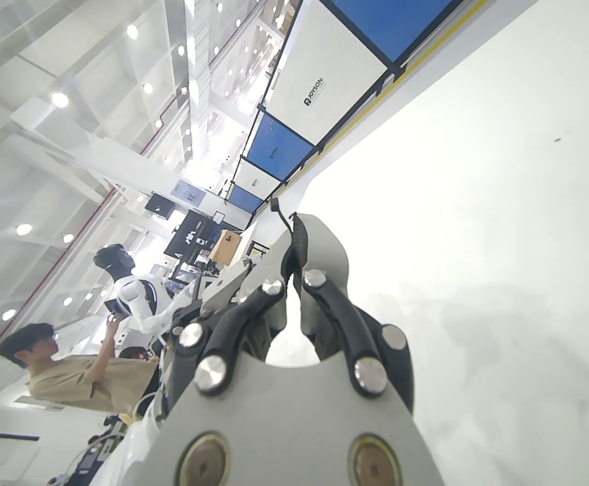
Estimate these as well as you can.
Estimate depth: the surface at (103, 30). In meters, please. 2.47 m
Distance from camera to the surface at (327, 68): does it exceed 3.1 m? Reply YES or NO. NO
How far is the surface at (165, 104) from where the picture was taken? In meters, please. 4.15 m
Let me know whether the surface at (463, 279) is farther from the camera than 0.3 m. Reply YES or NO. NO
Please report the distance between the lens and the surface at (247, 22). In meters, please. 4.43 m
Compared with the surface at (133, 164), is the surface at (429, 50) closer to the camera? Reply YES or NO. YES
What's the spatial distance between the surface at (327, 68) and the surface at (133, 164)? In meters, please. 3.23 m
